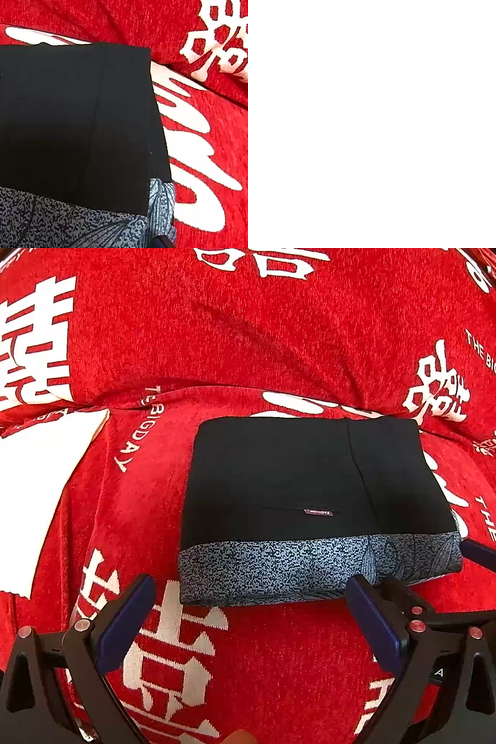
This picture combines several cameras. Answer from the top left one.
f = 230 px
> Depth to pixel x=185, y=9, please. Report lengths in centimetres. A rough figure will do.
Roughly 29 cm
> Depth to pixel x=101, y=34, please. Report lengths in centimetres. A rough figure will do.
Roughly 32 cm
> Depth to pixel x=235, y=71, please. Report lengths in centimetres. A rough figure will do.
Roughly 36 cm
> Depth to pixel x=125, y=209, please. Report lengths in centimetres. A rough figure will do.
Roughly 11 cm
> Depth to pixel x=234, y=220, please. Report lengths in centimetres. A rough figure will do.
Roughly 23 cm
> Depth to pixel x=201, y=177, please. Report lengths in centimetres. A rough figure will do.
Roughly 25 cm
